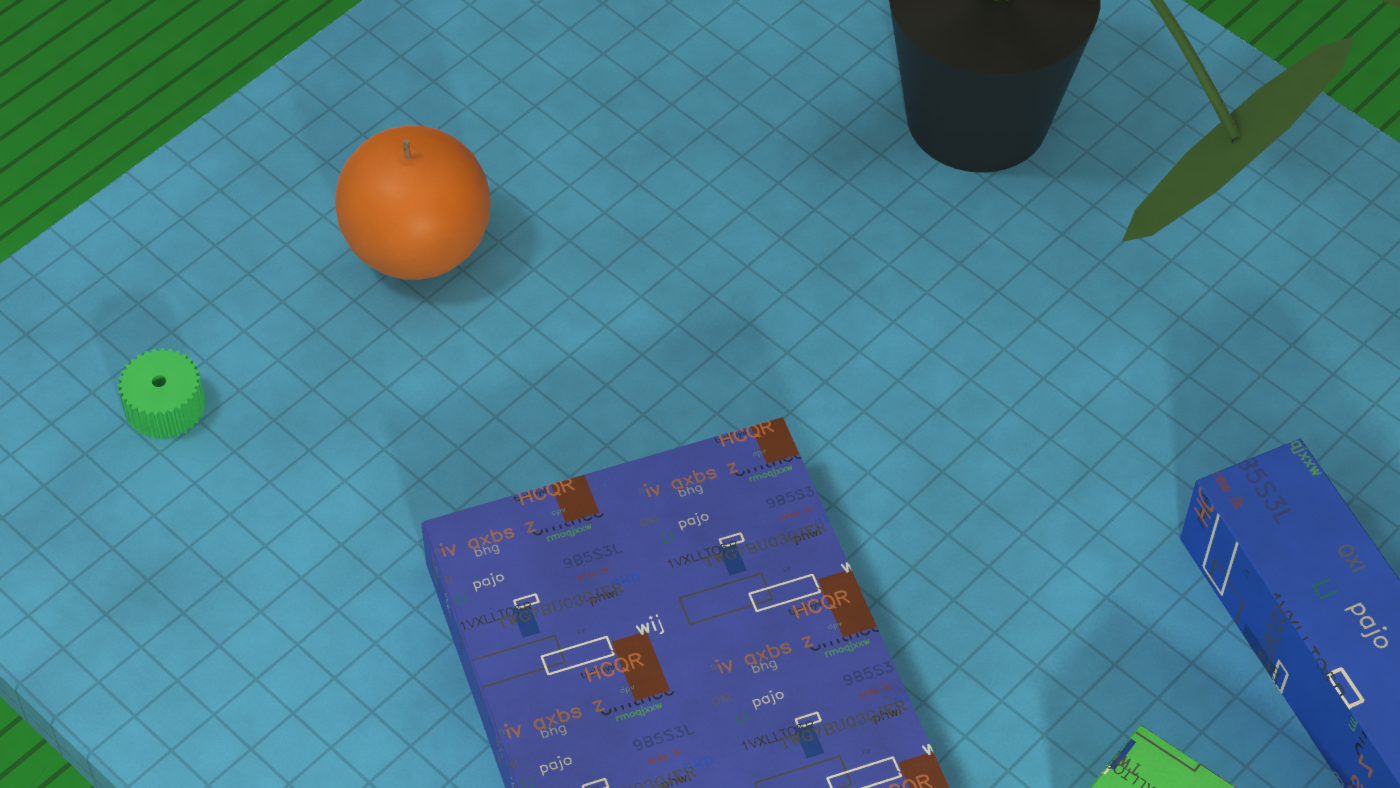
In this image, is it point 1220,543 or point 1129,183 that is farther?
point 1129,183

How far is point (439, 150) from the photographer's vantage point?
47.93 inches

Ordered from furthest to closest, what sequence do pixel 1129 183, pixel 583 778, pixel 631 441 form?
pixel 1129 183 > pixel 631 441 > pixel 583 778

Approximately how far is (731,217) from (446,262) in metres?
0.131

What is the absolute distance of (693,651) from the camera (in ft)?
3.652

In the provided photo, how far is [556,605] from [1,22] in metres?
1.369

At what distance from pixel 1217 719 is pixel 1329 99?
1.069ft

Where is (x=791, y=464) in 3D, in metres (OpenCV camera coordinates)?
(0.036, 0.028, 1.162)

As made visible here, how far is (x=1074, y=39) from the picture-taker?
4.021 ft

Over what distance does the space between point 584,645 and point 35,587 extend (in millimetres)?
226

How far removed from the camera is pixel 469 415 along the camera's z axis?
1.212m

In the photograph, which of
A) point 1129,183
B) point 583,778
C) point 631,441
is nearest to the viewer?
point 583,778

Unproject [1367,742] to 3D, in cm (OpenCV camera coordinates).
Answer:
(24.7, 12.9, 108.3)

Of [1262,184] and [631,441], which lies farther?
[1262,184]

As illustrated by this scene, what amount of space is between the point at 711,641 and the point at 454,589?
10.2 centimetres

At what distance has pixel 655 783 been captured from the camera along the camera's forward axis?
3.546 ft

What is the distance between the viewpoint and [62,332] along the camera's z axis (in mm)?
1234

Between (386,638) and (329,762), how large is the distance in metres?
0.058

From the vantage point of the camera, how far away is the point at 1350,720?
1090 mm

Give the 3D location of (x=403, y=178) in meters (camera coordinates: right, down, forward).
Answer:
(-0.122, -0.089, 1.208)

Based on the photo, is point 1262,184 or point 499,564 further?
point 1262,184

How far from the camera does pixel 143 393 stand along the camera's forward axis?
3.921 ft

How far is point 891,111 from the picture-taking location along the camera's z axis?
130.8cm
